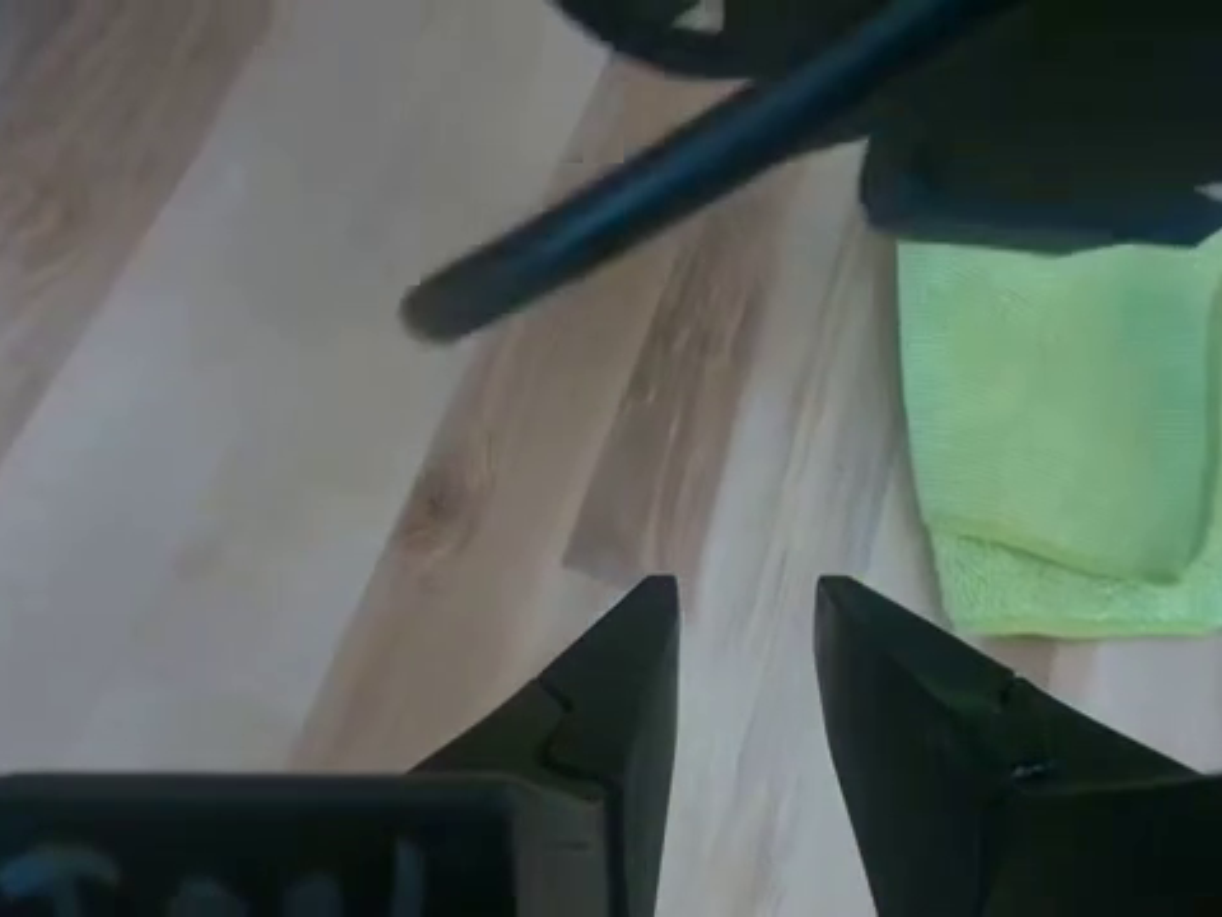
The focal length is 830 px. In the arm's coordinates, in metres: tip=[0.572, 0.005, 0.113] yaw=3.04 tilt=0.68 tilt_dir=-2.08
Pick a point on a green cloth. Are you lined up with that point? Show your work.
Green cloth: pixel (1098, 368)
Going straight down, the gripper lands at: (569, 640)
Offset right in the image ≈ 0.183 m
Offset up in the image ≈ 0.095 m
Image right, in the arm's axes = (cos(yaw), sin(yaw)) = (cos(3.04), sin(3.04)) = (-0.995, 0.101)
Image up, in the arm's axes = (-sin(yaw), cos(yaw)) = (-0.101, -0.995)
Move = offset right × image right + offset up × image up = 0.183 × (-0.995, 0.101) + 0.095 × (-0.101, -0.995) = (-0.192, -0.076) m
Target = tip + move = (0.572, 0.005) + (-0.192, -0.076) = (0.380, -0.071) m
Distance to move = √((-0.192)² + (-0.076)²) = 0.206 m
Lined up (within 0.02 m)? 0.206 ≥ 0.02, so no
